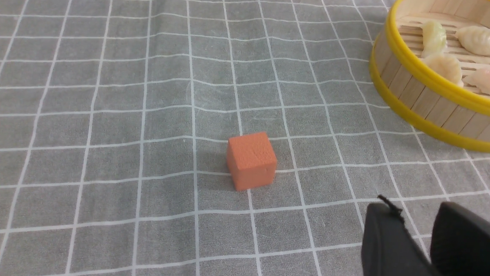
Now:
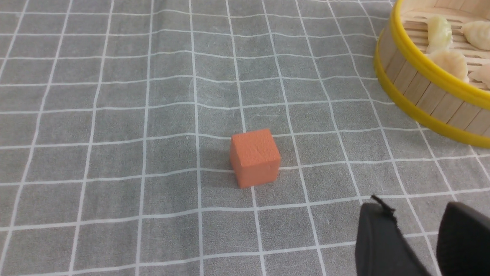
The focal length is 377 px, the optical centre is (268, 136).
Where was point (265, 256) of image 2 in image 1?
[261, 258]
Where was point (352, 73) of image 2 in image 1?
[348, 77]
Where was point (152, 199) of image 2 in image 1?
[148, 202]
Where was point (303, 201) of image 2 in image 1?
[299, 203]
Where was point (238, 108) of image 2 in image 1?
[234, 112]
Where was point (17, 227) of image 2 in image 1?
[13, 229]
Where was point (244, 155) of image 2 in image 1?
[240, 158]
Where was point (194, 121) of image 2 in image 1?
[191, 124]
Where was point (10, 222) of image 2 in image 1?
[7, 224]
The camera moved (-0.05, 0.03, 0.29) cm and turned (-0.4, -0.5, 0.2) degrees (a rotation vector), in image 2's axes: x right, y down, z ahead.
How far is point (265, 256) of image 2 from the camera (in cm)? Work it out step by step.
Match in image 1: (261, 258)
Lens distortion: small
With the camera's turn undone = (261, 258) rotated by (0.4, 0.5, -0.2) degrees = (265, 255)
Disparity in y = 255 − 256 = -1 px, too small to triangulate
Depth by eye ≈ 30.0 cm
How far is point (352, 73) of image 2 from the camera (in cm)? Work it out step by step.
Match in image 1: (348, 77)
Lens distortion: small
With the camera's turn undone = (348, 77) rotated by (0.4, 0.5, -0.2) degrees = (351, 74)
Disparity in x = 351 − 352 = -1 px, too small to triangulate
Depth by eye ≈ 45.1 cm
